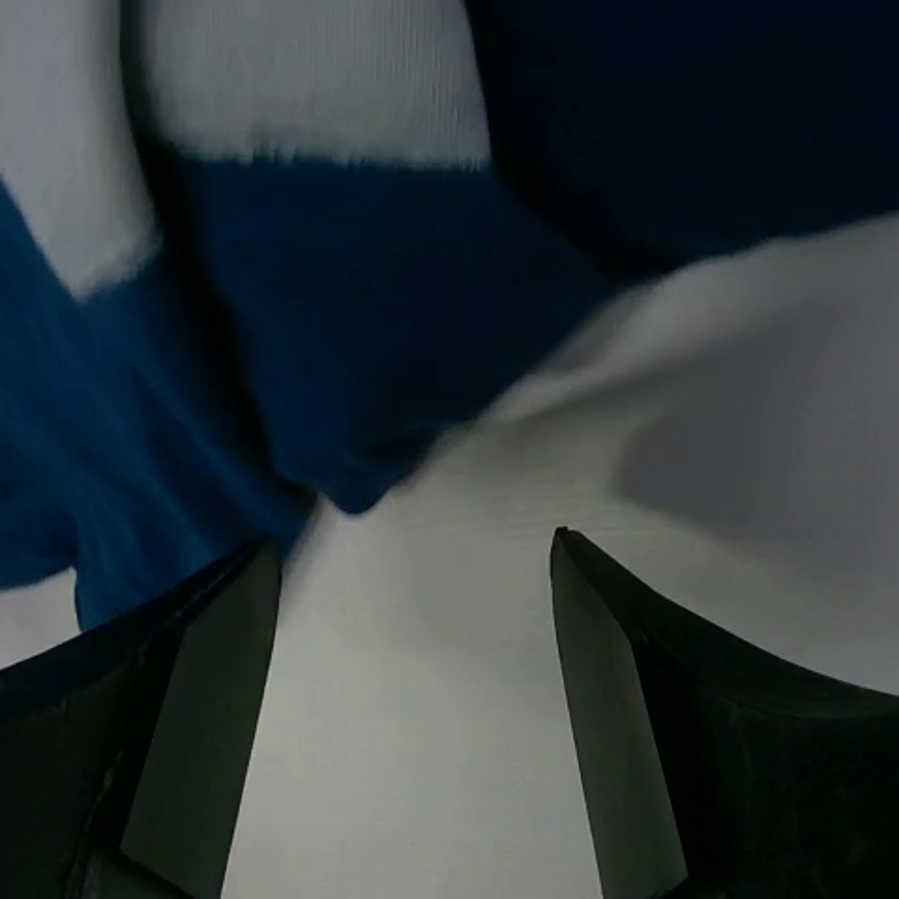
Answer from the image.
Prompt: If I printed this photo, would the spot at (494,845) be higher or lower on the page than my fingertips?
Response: Lower.

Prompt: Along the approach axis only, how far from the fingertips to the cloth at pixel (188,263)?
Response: Approx. 3.1 centimetres.

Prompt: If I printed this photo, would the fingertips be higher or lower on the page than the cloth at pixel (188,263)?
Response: Lower.

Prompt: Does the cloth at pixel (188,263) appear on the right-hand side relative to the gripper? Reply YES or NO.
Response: NO

